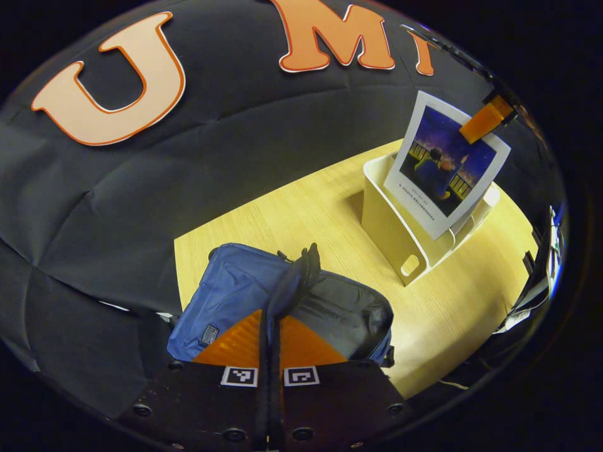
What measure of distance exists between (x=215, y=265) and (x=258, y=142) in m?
0.335

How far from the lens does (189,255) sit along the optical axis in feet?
1.731

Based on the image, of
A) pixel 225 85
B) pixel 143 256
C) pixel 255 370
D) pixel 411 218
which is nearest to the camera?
pixel 255 370

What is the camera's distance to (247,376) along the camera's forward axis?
0.185 ft

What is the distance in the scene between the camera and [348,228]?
522 mm

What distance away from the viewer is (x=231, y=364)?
6.7cm

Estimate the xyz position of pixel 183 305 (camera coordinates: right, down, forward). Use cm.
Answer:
(-29.8, 24.0, 42.0)

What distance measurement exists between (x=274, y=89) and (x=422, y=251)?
0.443 metres

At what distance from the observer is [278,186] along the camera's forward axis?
62.7cm

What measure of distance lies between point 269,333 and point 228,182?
486 mm

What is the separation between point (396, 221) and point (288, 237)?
0.282 meters

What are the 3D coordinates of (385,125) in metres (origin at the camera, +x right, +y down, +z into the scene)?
(0.304, -0.378, 0.559)

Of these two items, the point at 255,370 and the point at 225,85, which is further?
the point at 225,85

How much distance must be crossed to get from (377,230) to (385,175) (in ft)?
0.467

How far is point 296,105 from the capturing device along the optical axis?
0.385m

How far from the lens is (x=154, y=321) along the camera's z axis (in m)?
0.494

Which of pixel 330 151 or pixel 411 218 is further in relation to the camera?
pixel 330 151

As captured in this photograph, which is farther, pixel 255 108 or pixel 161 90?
pixel 255 108

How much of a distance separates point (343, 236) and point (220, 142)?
1.289 ft

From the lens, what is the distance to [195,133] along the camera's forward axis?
33.5 cm

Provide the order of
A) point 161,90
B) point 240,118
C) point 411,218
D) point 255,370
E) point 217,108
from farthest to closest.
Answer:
point 411,218 > point 240,118 > point 217,108 > point 161,90 > point 255,370

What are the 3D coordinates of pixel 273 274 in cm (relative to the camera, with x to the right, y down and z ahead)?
(-5.3, 10.8, 38.5)

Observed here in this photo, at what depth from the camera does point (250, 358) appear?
0.242 ft
